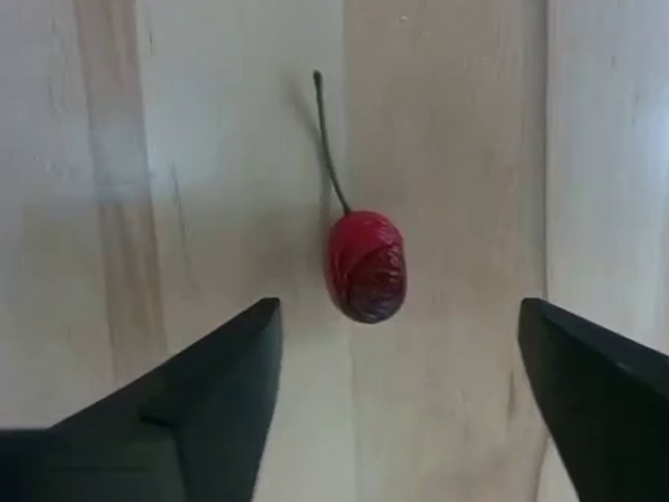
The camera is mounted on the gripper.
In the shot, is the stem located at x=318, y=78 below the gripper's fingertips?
no

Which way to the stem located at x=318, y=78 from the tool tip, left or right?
left

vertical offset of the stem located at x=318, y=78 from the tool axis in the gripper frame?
4.8 cm up

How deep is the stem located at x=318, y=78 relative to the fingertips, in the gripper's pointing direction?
2.0 cm

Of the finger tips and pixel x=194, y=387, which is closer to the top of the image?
the finger tips

